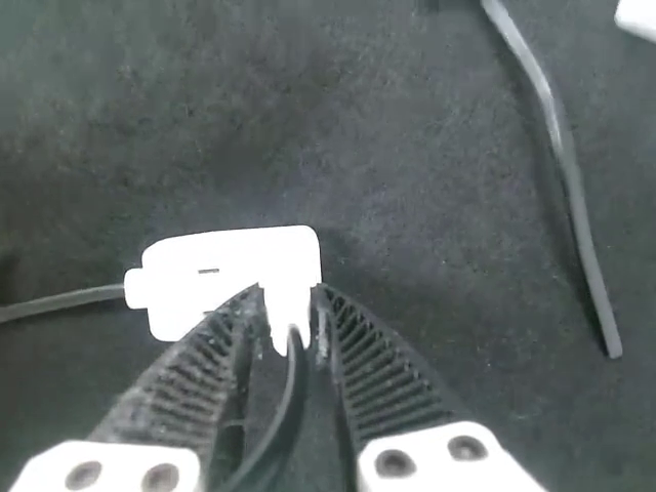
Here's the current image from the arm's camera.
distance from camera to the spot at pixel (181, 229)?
I'd estimate 14.5 cm.
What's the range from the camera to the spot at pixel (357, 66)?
Around 14.4 cm.
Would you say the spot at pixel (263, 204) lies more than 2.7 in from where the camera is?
Yes
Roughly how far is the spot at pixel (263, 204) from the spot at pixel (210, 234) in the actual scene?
Best guess: 2.0 cm.
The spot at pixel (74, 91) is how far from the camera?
Roughly 14.1 cm.
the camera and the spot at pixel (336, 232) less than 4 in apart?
No
